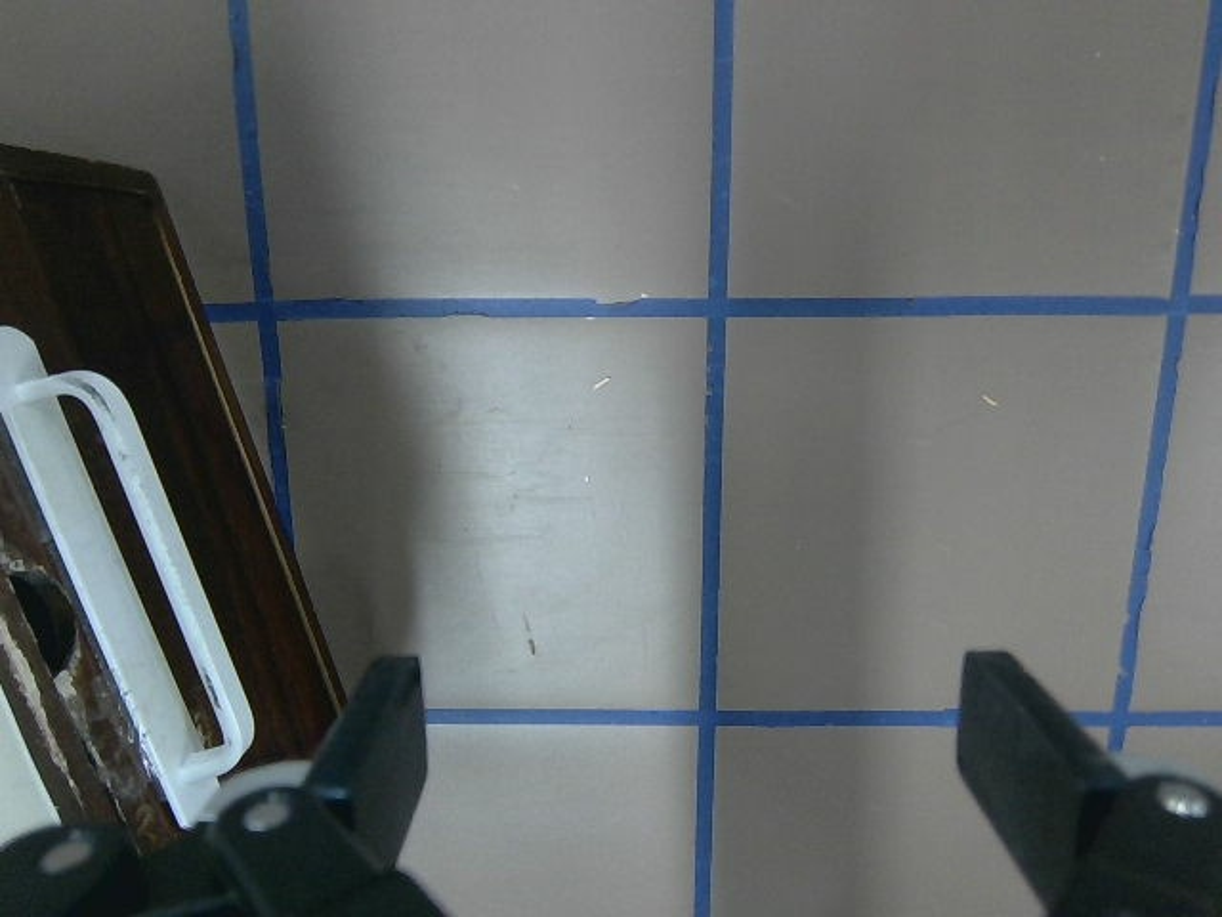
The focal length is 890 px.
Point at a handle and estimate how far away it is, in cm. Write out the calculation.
Location: (188, 768)
Opposite edges: (51, 376), (219, 774)
Apparent span = √((219 - 51)² + (774 - 376)²) = 432 px
Physical span ≈ 16.3 cm
Distance from the camera = focal length · physical span / apparent span = 890 · 16.3 / 432 = 33.6 cm
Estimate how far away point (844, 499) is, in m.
0.487
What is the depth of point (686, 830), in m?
0.534
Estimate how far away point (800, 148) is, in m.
0.447
